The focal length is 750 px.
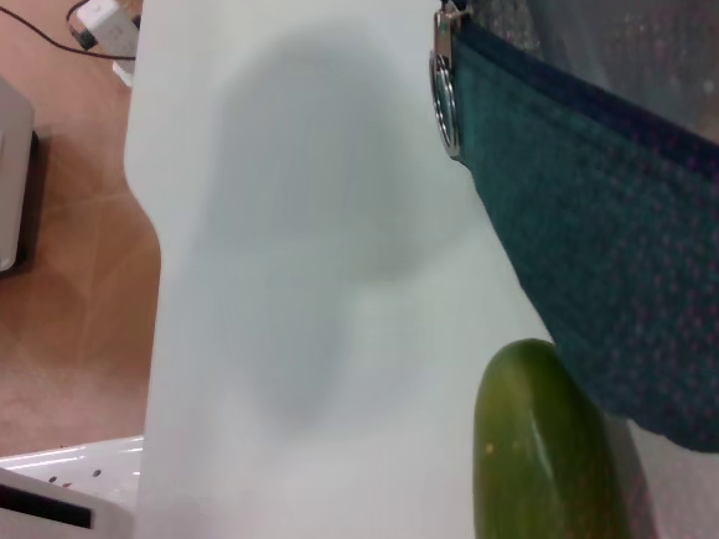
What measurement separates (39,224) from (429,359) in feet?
4.885

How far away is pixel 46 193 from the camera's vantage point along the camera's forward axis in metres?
1.622

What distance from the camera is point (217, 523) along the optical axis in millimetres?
279

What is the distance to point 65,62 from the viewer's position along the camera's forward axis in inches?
69.99

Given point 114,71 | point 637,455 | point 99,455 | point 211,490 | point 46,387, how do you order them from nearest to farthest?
point 637,455 → point 211,490 → point 99,455 → point 46,387 → point 114,71

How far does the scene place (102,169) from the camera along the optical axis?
1.605 metres

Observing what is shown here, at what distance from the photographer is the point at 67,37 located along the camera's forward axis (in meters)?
1.821

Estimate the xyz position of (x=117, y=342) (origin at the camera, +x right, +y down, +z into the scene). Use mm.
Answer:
(-448, 135, 1404)

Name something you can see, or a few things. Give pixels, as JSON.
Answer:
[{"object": "blue bag", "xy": [614, 257]}, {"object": "cucumber", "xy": [546, 455]}]

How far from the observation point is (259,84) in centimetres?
36.1

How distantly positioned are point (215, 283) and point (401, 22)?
0.485ft

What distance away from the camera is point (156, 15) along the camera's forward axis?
1.322 feet

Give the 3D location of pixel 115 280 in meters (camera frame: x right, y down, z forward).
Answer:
(-0.470, 0.022, 1.466)

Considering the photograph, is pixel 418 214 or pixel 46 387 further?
pixel 46 387

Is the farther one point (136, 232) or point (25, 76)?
point (25, 76)

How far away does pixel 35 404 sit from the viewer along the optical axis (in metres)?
1.408

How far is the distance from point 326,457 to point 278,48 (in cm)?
20.0

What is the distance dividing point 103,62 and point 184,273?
156.6 cm
